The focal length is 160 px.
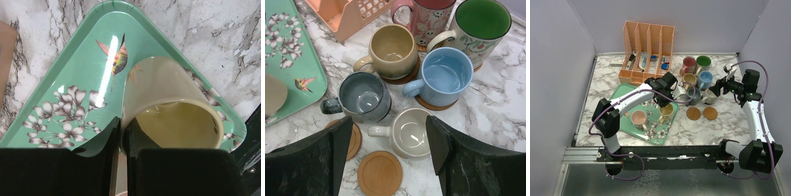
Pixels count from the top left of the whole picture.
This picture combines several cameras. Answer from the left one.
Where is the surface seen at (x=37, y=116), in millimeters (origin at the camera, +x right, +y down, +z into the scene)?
(-161, 27, 271)

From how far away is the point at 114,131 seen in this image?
104 millimetres

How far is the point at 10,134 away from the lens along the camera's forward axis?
0.282m

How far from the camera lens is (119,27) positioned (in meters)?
0.205

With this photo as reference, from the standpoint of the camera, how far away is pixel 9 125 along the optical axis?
28.8 cm

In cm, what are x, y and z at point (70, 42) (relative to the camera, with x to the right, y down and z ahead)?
(-7.9, -7.3, 20.2)

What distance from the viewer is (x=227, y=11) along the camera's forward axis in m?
0.196

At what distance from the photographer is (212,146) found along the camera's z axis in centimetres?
13.1

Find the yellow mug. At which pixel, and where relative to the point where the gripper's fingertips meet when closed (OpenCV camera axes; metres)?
[163, 94], offset (0.030, -0.023, -0.035)

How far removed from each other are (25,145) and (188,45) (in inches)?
13.26

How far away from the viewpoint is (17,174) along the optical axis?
0.030m

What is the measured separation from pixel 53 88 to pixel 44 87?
0.043 ft

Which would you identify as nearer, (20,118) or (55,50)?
(55,50)

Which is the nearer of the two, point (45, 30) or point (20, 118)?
point (45, 30)

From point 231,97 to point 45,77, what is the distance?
280 mm

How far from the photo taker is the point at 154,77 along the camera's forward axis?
142 mm

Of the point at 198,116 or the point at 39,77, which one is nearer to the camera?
the point at 198,116

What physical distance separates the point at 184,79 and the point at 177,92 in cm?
3.5
